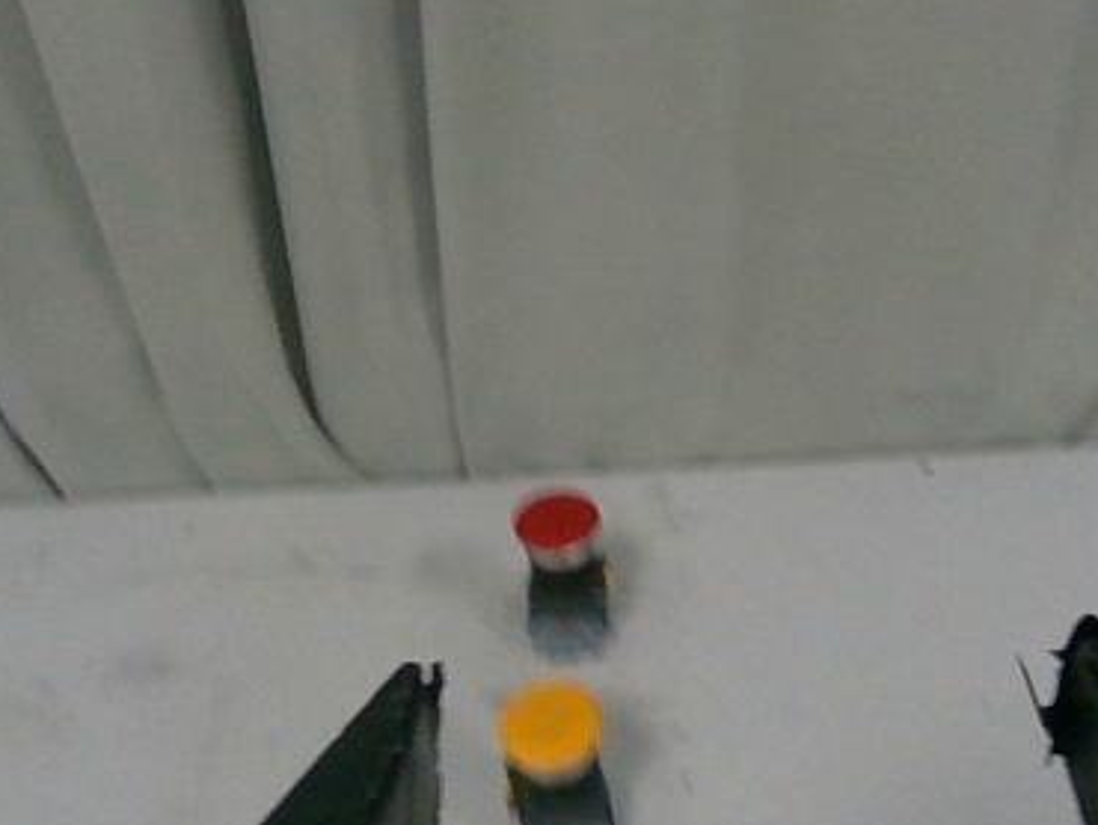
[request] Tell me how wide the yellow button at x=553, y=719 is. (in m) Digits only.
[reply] 0.036
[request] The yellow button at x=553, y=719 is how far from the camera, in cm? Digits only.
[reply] 42.6
